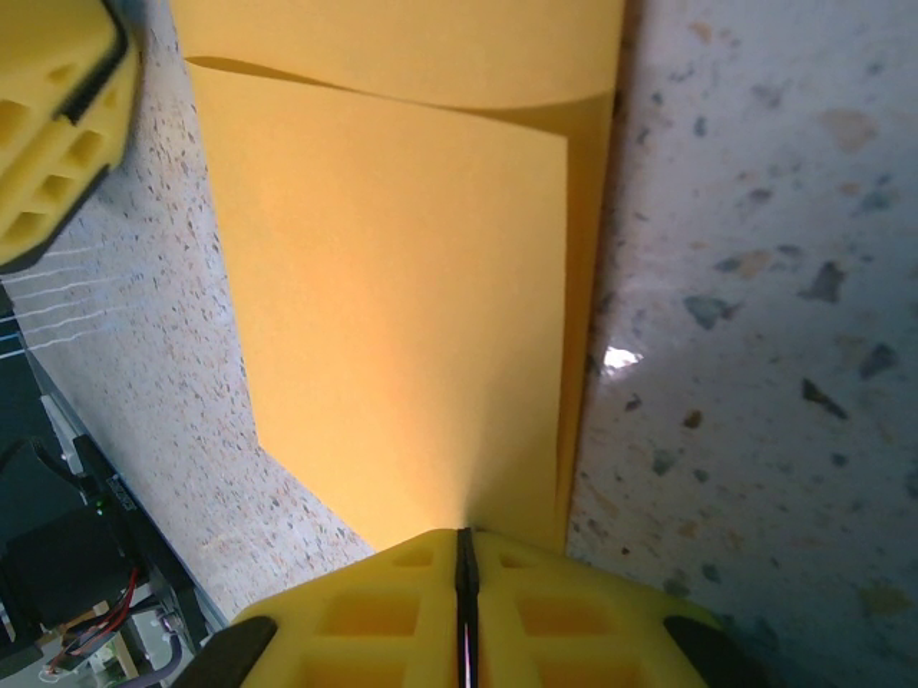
In this image, the depth of the paper at pixel [409, 240] is roughly 3.0 inches.
In the left-right direction, the paper at pixel [409, 240] is displaced from the claw by 0.3 inches left.
In the end effector's frame, the paper at pixel [409, 240]'s up/down displacement from the approach line is 2.0 inches up.
